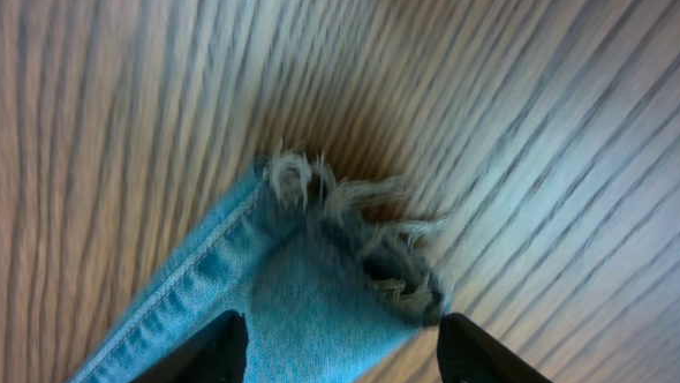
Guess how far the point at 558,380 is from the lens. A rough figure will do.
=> 0.14 m
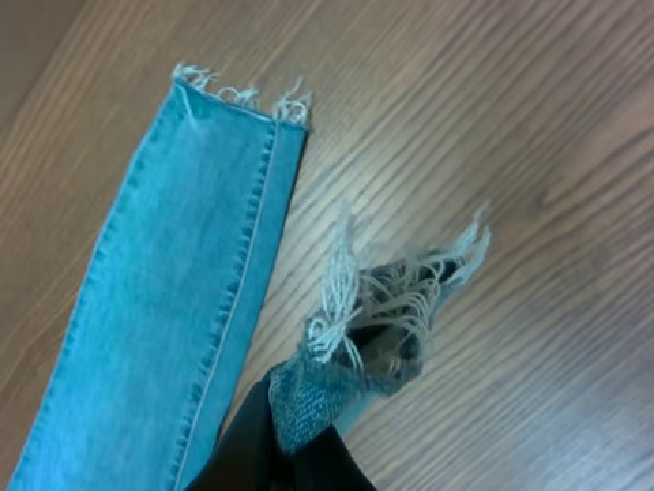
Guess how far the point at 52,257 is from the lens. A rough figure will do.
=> 0.38 m
